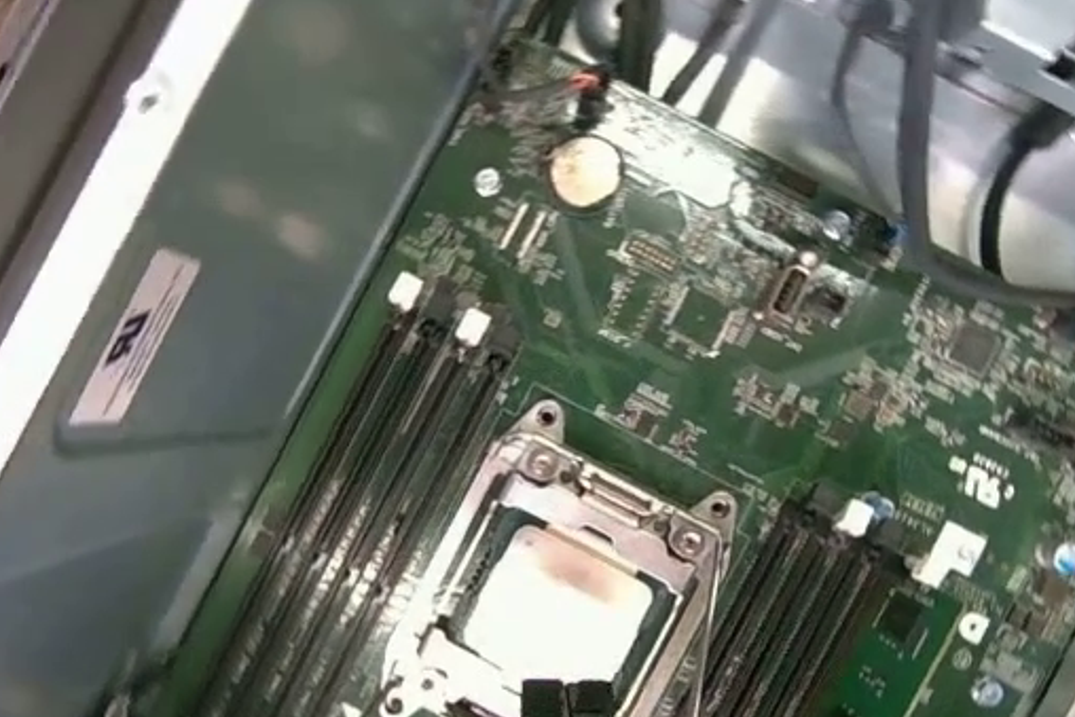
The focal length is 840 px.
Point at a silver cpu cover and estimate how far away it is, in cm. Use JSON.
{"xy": [568, 570], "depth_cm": 23.2}
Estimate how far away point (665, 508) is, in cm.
23.5
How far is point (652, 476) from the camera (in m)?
0.24
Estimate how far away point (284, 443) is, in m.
0.24
